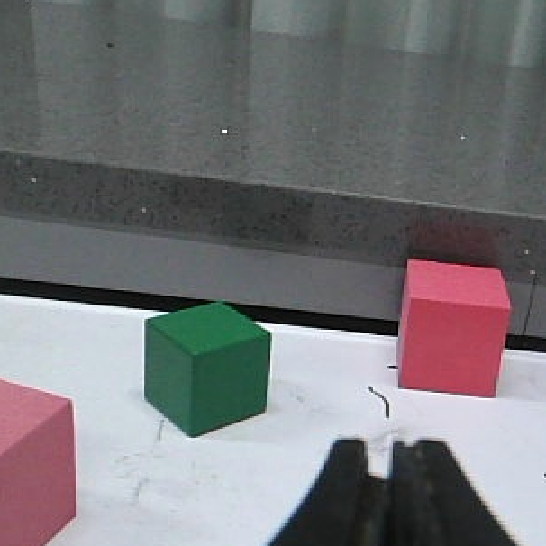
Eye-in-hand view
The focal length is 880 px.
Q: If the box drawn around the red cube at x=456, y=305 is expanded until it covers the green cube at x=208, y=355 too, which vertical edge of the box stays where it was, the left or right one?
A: right
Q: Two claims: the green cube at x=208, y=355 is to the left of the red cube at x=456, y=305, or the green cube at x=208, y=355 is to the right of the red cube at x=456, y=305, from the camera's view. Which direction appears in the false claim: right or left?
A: right
